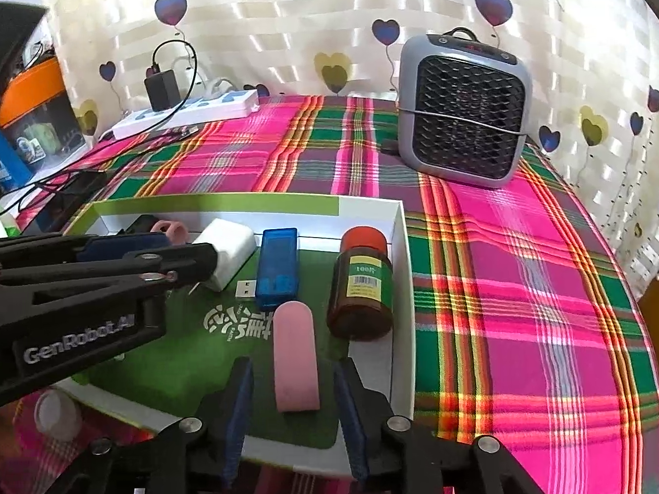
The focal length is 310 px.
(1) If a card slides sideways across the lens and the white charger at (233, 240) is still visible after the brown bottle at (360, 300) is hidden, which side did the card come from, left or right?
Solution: right
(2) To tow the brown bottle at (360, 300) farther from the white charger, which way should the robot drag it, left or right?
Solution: right
